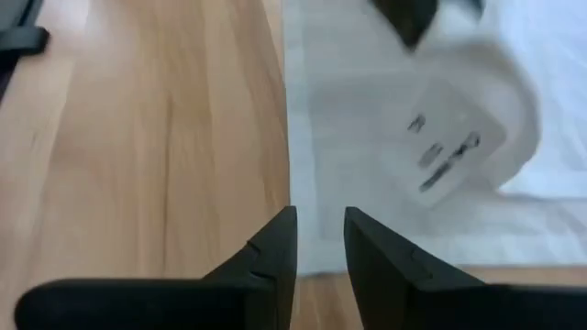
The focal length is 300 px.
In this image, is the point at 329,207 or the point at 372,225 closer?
the point at 372,225

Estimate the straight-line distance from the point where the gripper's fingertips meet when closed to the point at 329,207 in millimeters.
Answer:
33

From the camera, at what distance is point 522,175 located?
0.14m

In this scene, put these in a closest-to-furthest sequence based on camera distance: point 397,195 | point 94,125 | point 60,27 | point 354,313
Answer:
point 354,313 < point 397,195 < point 94,125 < point 60,27

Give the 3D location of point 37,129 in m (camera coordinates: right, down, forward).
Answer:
(-0.162, -0.023, 0.184)

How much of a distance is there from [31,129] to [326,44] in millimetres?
196

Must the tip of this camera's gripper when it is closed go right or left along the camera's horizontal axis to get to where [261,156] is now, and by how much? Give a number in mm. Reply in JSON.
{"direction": "left", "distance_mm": 29}

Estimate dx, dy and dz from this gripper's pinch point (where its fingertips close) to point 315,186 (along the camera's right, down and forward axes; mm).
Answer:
(-1, -8, 39)

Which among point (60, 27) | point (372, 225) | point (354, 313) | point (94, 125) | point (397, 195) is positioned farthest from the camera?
point (60, 27)

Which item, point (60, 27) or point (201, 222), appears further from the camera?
point (60, 27)

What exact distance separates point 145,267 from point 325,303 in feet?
0.27

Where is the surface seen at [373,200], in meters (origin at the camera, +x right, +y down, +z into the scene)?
(0.037, 0.016, 0.142)

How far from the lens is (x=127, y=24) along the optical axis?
0.23 m

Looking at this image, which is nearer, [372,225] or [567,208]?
[372,225]

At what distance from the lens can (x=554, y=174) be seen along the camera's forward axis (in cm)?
14.0

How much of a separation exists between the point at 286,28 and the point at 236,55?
41 mm

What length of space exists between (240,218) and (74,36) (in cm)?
21.5

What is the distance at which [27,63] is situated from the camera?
0.22 meters

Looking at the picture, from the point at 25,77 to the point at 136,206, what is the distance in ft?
0.50

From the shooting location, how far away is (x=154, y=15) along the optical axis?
237 mm

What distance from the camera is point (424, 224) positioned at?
134 mm

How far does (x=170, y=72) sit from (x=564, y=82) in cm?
24.0

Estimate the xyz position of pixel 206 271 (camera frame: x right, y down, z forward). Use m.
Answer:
(-0.040, 0.047, 0.131)

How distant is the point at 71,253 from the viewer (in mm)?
141

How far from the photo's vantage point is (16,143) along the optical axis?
7.05 inches

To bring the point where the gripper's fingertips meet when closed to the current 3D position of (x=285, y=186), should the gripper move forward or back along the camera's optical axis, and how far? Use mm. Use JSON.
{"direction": "forward", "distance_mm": 40}

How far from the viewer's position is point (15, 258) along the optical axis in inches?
5.60
